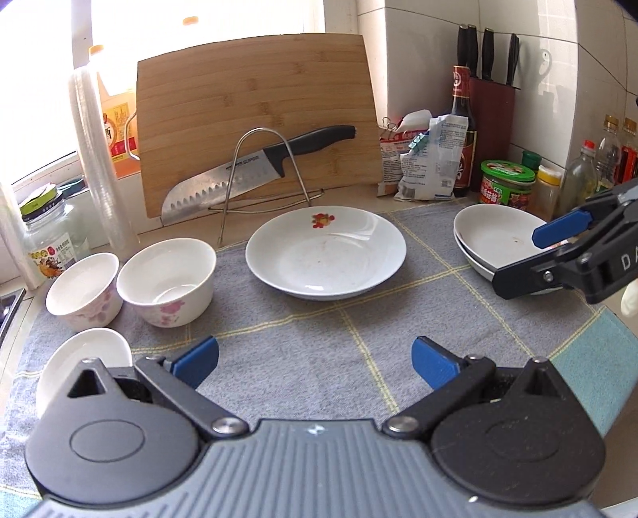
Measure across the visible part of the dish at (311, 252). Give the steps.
Physical size: about 17.7 cm
Opposite edges: (245, 253), (405, 253)
Size in the image = 405 - 245 = 160 px
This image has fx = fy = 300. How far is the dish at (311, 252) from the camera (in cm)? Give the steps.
Distance from the camera = focal length * physical size / size in the image = 300 * 17.7 / 160 = 33.2 cm
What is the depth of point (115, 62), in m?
0.314
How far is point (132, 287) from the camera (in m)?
0.270
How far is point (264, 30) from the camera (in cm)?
47.3
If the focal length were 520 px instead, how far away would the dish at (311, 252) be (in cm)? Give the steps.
Distance from the camera = focal length * physical size / size in the image = 520 * 17.7 / 160 = 57.5 cm
